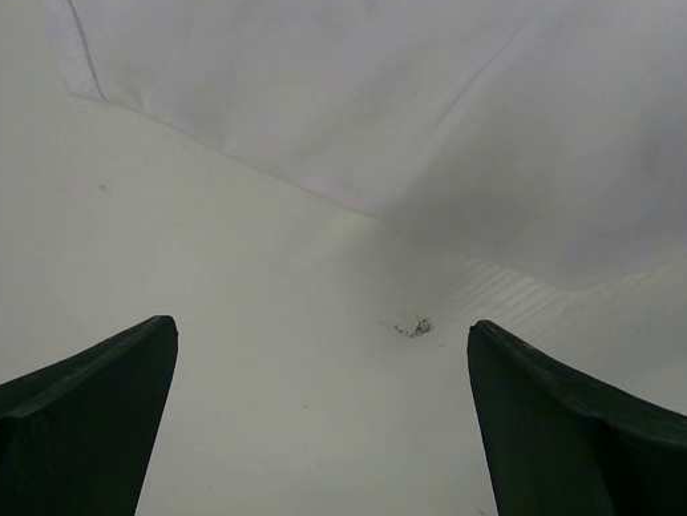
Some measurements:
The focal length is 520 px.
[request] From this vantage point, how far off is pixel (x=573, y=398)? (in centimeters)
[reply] Pixel (x=573, y=398) sits about 8.7 cm away.
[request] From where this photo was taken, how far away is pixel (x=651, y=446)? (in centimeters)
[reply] The camera is 6.1 cm from pixel (x=651, y=446).
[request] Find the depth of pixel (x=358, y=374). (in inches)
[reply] 9.9 in from the camera.
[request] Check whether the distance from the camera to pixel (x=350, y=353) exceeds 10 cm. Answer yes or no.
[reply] yes
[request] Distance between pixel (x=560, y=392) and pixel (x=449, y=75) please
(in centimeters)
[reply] Straight line: 12.6 cm.
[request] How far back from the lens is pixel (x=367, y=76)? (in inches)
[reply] 7.4 in, roughly.
